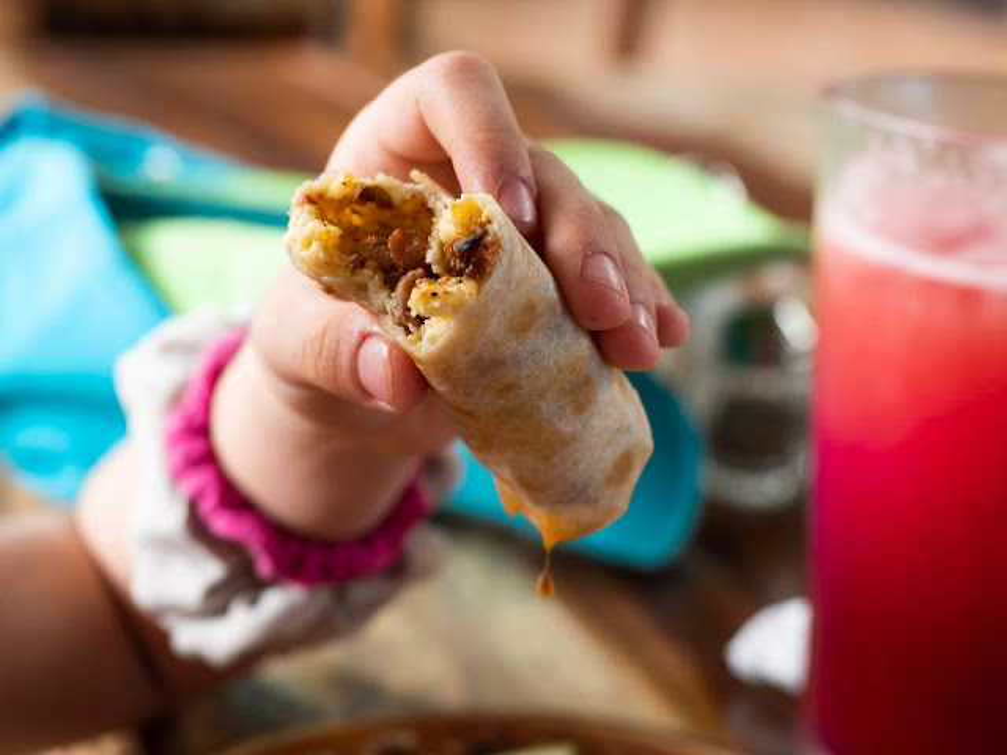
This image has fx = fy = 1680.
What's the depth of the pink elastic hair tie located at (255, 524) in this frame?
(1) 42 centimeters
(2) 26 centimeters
(1) 42 centimeters
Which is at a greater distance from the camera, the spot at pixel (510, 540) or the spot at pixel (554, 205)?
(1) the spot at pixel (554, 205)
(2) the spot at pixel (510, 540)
(2) the spot at pixel (510, 540)
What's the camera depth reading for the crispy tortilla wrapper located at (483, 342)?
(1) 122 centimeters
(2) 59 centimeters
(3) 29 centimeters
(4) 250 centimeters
(3) 29 centimeters
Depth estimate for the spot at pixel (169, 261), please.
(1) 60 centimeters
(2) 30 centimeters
(1) 60 centimeters
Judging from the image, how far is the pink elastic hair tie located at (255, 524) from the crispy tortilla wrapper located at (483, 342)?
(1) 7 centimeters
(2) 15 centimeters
(2) 15 centimeters
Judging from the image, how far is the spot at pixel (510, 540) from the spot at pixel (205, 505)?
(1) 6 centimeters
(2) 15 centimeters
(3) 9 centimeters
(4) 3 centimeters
(2) 15 centimeters
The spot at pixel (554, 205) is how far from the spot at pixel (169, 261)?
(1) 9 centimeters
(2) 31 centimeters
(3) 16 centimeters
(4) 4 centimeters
(2) 31 centimeters
